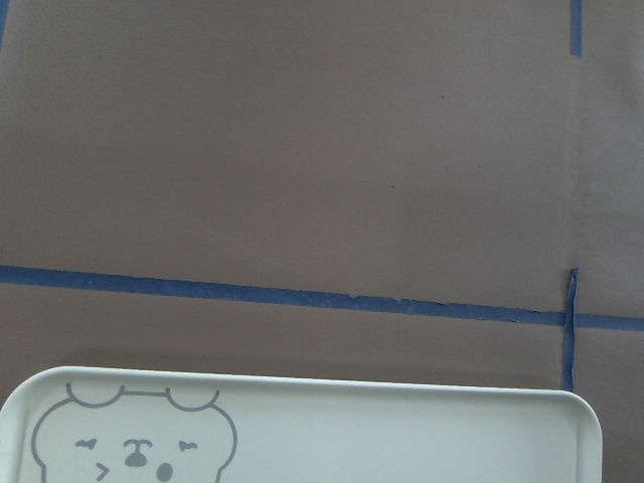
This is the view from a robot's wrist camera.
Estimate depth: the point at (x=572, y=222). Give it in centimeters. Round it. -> Maybe 35 centimetres.
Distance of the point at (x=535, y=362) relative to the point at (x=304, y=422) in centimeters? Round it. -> Looks like 17 centimetres.
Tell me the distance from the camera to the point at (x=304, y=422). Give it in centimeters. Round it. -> 29 centimetres, roughly.
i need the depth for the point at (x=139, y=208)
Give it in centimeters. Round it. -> Around 29 centimetres.
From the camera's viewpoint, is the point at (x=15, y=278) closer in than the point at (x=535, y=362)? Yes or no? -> Yes
